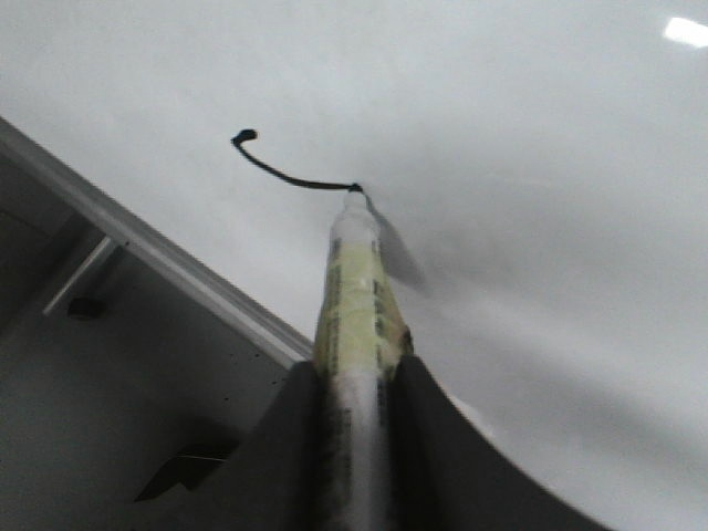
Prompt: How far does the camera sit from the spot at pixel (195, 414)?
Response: 111.3 cm.

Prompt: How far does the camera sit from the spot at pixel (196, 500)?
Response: 6.7 cm.

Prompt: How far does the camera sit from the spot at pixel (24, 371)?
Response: 119.6 cm.

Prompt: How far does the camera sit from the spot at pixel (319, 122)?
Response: 17.5 cm.

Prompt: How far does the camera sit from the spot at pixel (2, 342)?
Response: 121.2 cm.

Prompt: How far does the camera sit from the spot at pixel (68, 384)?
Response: 117.6 cm.

